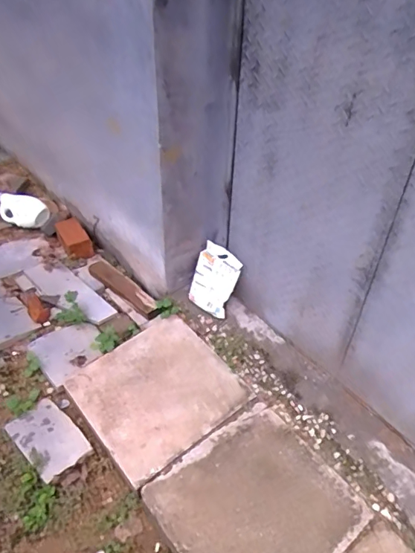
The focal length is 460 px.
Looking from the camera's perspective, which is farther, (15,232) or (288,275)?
(15,232)

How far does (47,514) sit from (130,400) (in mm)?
424

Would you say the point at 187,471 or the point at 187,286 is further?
the point at 187,286

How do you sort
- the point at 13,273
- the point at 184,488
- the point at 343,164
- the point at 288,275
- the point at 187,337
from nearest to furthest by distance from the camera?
the point at 343,164, the point at 184,488, the point at 288,275, the point at 187,337, the point at 13,273

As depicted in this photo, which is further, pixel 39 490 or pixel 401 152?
pixel 39 490

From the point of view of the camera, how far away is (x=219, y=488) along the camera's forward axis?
1390 mm

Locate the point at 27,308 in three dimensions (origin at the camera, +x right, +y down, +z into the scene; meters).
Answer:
(-0.744, 0.134, 1.903)

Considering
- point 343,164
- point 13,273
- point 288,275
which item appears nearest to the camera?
point 343,164

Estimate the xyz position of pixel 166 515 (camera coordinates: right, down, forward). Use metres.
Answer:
(-0.121, 0.701, 1.335)

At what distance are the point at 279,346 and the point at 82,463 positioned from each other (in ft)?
2.65

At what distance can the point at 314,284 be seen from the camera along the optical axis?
59.26 inches

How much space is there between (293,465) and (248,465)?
14.3 centimetres

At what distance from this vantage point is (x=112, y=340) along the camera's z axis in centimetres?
175.8

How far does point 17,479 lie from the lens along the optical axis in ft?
4.83

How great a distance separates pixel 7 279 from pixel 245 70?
134.1 centimetres

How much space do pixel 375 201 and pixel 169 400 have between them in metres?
0.97

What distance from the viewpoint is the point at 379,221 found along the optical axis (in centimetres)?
116.7

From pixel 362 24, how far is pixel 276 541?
52.93 inches

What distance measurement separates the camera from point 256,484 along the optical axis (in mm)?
1409

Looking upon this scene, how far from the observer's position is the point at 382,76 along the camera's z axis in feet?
3.29

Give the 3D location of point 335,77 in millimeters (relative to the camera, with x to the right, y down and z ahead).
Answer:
(307, -479, 1093)

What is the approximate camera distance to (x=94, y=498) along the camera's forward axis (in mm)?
1472

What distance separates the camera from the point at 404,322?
127.2 cm
